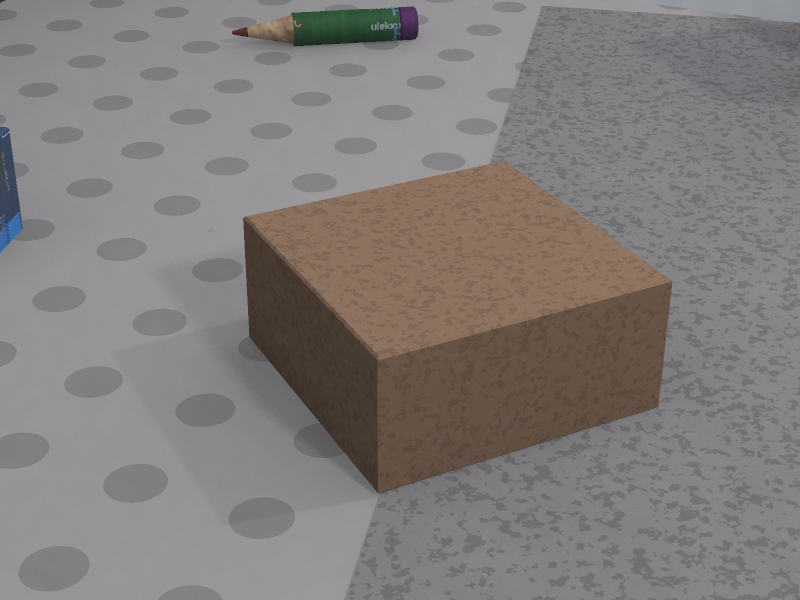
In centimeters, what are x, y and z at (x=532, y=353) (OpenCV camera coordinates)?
(4.0, 1.6, 44.0)

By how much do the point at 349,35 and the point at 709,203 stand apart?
24.5 centimetres

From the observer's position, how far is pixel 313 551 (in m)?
0.415

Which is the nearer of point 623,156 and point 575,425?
point 575,425

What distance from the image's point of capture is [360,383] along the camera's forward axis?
16.87 inches

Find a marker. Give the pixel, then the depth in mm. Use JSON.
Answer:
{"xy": [338, 27], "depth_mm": 769}

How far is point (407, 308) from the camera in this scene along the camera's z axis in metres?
0.437

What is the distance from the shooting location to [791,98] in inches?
28.13

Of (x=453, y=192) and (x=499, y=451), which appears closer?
(x=499, y=451)

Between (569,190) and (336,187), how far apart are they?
10.0 cm

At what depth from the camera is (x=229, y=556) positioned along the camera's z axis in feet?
1.354

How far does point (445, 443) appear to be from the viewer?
1.443ft

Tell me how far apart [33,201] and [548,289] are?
26.0 centimetres

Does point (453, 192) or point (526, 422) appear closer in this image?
point (526, 422)

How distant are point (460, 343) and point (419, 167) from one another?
230mm

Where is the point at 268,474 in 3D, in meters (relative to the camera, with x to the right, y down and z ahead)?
(-0.040, 0.053, 0.446)

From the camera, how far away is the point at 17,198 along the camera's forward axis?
580 mm

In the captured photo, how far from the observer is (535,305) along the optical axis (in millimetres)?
439
